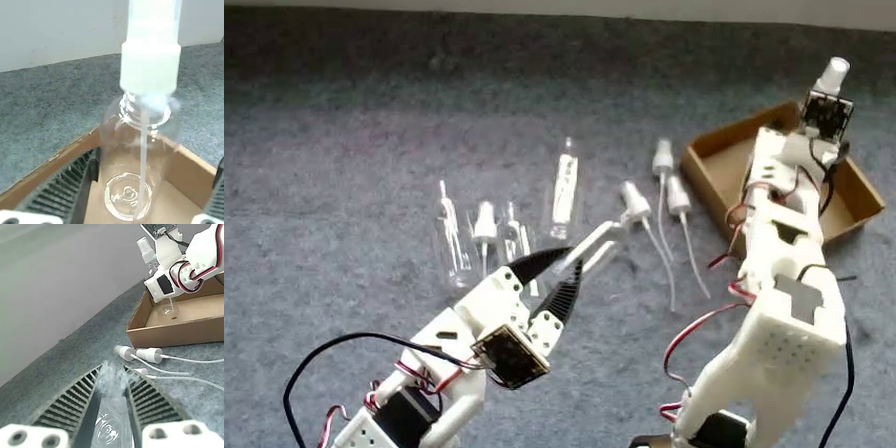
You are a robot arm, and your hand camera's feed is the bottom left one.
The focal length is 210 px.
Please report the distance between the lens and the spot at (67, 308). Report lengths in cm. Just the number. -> 53
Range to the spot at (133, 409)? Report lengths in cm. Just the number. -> 10
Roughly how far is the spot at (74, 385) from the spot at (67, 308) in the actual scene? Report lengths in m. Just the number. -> 0.44
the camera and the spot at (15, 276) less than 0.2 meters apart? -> no
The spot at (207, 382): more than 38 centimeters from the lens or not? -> no
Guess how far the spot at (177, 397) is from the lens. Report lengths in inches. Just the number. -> 10
